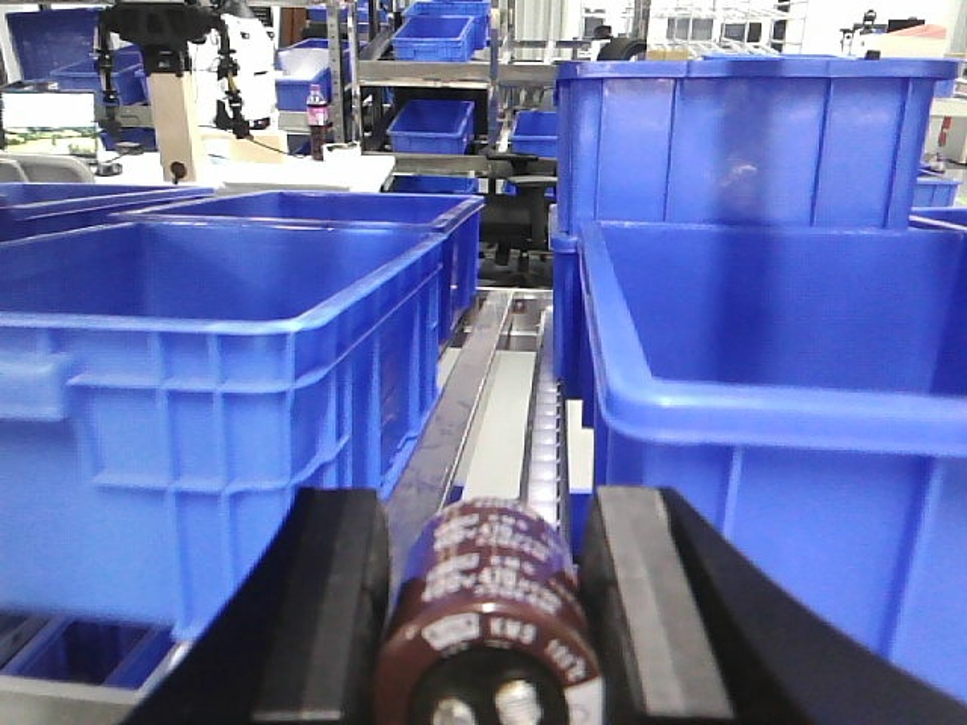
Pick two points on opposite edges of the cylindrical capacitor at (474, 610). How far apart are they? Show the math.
Real size ≈ 2.6 cm
Opposite edges: (395, 610), (583, 610)
Size in pixels = 583 - 395 = 188 px
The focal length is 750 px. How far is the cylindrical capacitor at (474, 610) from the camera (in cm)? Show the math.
Depth = focal length * real size / size in pixels = 750 * 2.6 / 188 = 10.4 cm
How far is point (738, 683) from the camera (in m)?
0.075
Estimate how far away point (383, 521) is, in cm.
10.7
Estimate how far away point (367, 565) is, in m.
0.095
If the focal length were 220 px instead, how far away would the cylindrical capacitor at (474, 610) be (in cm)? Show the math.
Depth = focal length * real size / size in pixels = 220 * 2.6 / 188 = 3.0 cm
